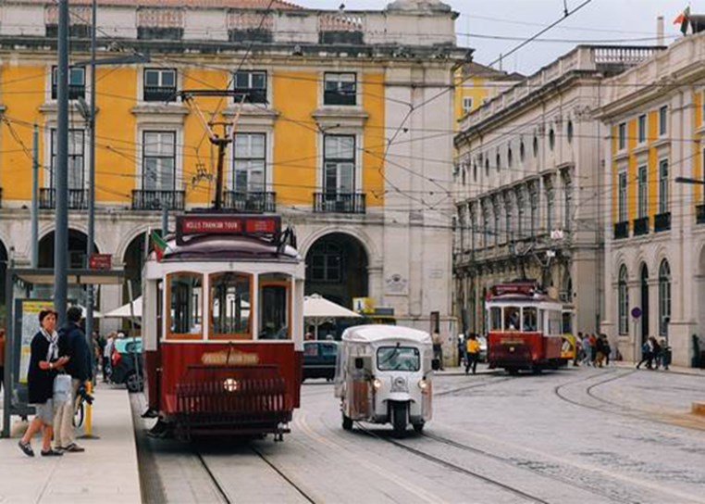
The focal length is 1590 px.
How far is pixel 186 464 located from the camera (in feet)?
68.8

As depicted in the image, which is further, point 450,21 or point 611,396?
point 450,21

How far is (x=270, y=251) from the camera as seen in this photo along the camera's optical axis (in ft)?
72.8

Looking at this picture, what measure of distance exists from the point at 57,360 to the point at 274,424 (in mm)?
3599

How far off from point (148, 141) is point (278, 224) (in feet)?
133

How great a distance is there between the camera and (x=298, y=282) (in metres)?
22.5

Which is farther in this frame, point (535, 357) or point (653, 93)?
point (653, 93)

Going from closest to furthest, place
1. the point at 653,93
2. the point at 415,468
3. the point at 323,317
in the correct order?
the point at 415,468
the point at 323,317
the point at 653,93

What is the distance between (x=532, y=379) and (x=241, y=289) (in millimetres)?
32492

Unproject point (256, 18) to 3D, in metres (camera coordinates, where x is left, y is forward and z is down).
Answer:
(3.75, 62.31, -9.15)

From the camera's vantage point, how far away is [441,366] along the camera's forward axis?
203 ft

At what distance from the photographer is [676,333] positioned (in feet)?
222

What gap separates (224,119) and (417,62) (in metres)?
7.89

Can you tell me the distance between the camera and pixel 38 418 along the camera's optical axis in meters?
19.1

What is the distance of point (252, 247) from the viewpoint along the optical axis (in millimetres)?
22203

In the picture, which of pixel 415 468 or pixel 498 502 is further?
pixel 415 468

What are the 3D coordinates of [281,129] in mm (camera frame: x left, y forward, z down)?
(2785, 62594, -4824)

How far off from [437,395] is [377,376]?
15805 millimetres

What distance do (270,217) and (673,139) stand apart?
161ft

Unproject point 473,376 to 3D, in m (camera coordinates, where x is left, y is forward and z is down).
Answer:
(-4.26, 56.06, 4.39)

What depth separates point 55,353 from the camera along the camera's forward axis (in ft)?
63.8

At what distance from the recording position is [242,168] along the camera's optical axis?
206ft

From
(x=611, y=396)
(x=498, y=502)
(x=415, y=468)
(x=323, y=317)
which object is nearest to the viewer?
(x=498, y=502)
